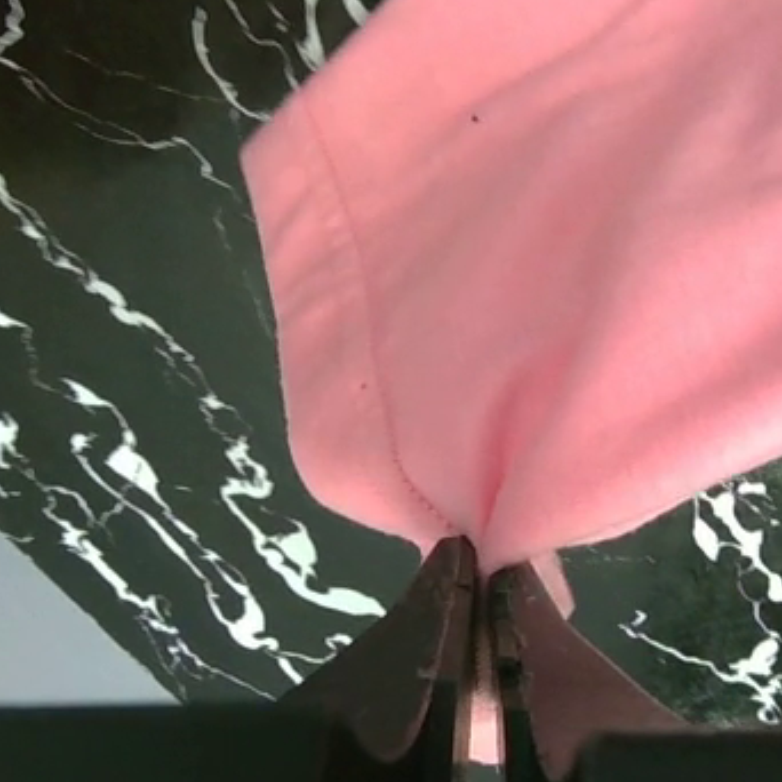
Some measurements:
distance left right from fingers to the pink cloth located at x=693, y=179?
Looks like 4.1 cm to the right.
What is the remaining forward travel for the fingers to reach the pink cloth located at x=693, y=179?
7.7 cm ahead.
